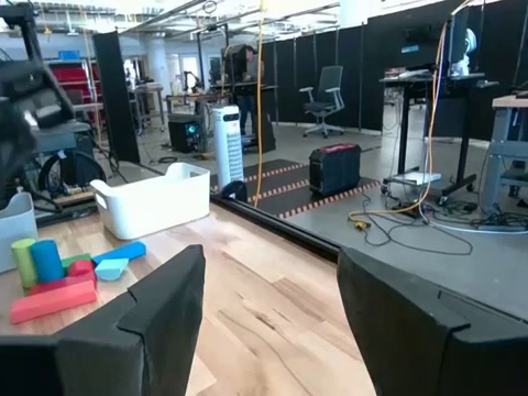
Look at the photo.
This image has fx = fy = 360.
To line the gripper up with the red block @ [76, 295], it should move 0.206 metres left and 0.200 metres down.
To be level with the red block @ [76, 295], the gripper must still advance 0.261 metres.
